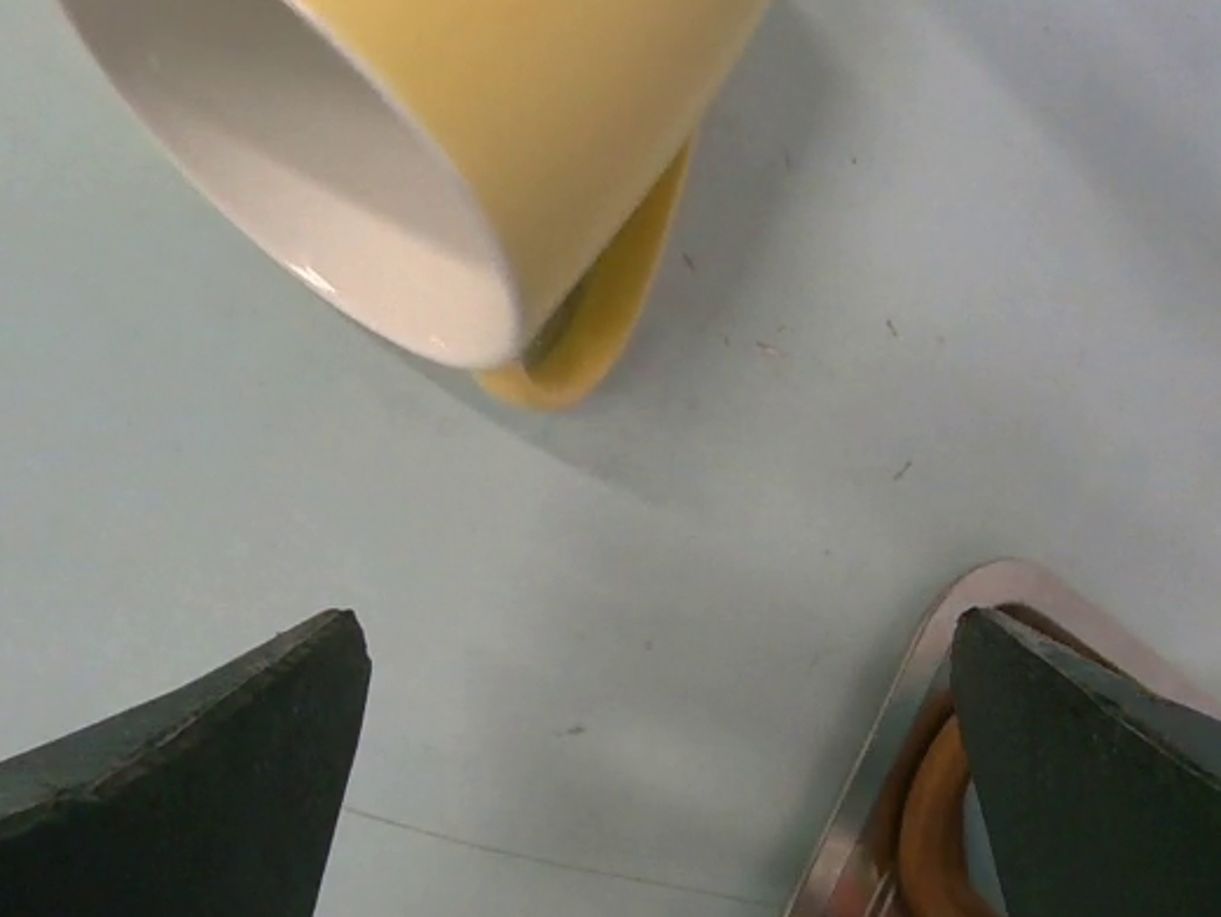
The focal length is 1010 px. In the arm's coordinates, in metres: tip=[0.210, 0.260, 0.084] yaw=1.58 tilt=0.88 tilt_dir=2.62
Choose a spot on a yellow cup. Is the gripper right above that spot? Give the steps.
Yellow cup: pixel (426, 106)
Where the gripper would land: (479, 552)
Gap right in the image ~ -0.036 m
Gap up in the image ~ 0.067 m
Image right, in the arm's axes = (cos(yaw), sin(yaw)) = (cos(1.58), sin(1.58)) = (-0.009, 1.000)
Image up, in the arm's axes = (-sin(yaw), cos(yaw)) = (-1.000, -0.009)
Move = gap right * image right + gap up * image up = -0.036 * (-0.009, 1.000) + 0.067 * (-1.000, -0.009) = (-0.067, -0.037) m
Goal = tip + move = (0.210, 0.260) + (-0.067, -0.037) = (0.143, 0.223) m
Length of the move = sqrt((-0.067)**2 + (-0.037)**2) = 0.077 m
Lined up (within 0.02 m)? 0.077 >= 0.02, so no
